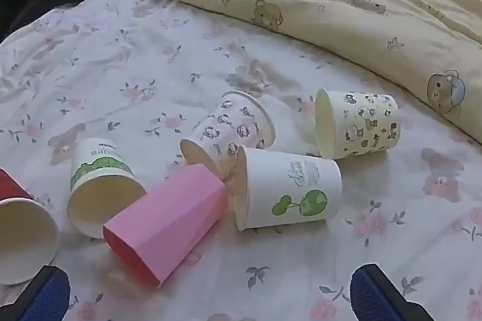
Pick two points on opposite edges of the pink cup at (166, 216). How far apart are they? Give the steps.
Real span ≈ 5.6 cm
Endpoints: (143, 196), (196, 243)
Span in the image = sqrt((196 - 143)^2 + (243 - 196)^2) = 71 px
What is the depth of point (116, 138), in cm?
39.8
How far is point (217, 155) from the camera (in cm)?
29.9
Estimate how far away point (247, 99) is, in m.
0.320
